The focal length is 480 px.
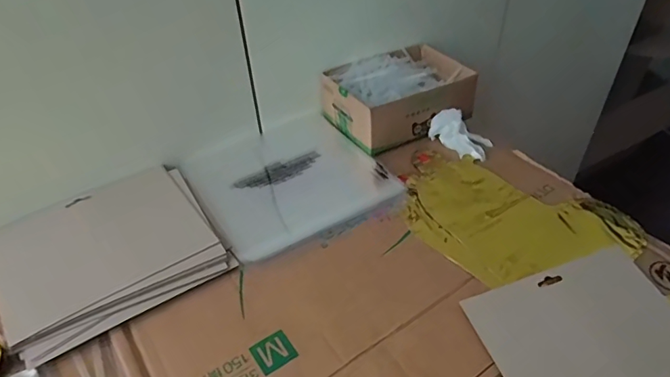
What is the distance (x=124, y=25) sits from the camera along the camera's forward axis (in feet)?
2.361

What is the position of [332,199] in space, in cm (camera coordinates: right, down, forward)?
(-0.2, 1.7, 75.2)

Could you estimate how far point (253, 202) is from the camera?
0.760 metres

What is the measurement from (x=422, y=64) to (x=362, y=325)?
427 millimetres

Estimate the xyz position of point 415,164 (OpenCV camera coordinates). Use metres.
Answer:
(0.106, -0.032, 0.619)

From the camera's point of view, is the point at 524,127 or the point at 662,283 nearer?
the point at 662,283

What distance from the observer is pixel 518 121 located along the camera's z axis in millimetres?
1316

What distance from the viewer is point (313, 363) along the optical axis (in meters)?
0.419

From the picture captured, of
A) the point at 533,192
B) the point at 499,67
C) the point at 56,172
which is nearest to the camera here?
the point at 533,192

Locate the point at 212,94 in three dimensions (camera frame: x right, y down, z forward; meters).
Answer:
(-0.190, -0.146, 0.768)

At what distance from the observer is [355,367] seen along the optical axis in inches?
16.35

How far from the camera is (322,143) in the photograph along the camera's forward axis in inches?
29.15

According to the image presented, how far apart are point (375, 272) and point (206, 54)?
0.458 metres

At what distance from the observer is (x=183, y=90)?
2.501 feet

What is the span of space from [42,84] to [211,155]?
0.780ft

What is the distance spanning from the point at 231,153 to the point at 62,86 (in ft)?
0.797

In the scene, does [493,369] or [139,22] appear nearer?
[493,369]

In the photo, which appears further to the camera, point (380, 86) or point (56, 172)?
point (56, 172)

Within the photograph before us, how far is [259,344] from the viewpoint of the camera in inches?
17.19

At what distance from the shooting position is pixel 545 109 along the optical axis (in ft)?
4.074

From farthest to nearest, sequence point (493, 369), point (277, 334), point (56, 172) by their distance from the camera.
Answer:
1. point (56, 172)
2. point (277, 334)
3. point (493, 369)

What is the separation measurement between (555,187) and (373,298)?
27.7cm

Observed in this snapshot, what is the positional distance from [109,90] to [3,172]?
17.3cm
